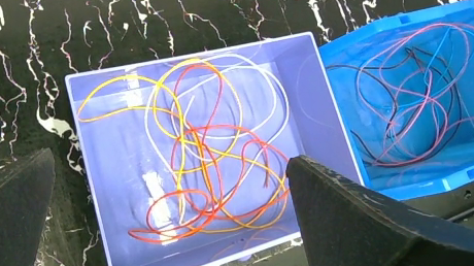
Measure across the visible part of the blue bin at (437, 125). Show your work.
True size ≈ 15.5 cm
Edge pixels: (411, 12), (452, 190)
Size in pixels = √((452 - 411)² + (190 - 12)²) = 183 px
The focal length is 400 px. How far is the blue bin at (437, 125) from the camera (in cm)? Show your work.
Distance from the camera = focal length × true size / size in pixels = 400 × 15.5 / 183 = 33.9 cm
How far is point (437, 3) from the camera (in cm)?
51.7
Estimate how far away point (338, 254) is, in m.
0.107
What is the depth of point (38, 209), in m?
0.131
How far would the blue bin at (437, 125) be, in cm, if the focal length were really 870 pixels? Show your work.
Distance from the camera = focal length × true size / size in pixels = 870 × 15.5 / 183 = 73.7 cm
